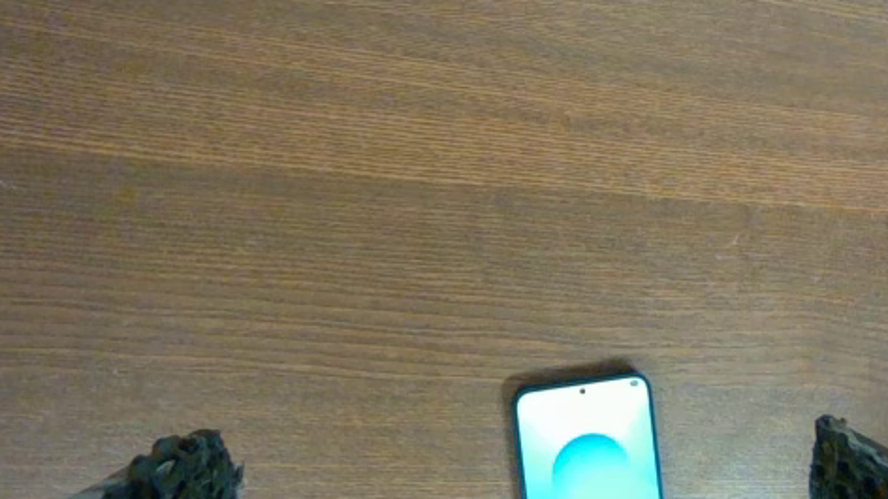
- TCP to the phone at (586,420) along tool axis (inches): 7.2
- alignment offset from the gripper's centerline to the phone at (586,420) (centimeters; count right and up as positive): (3.2, -15.6)
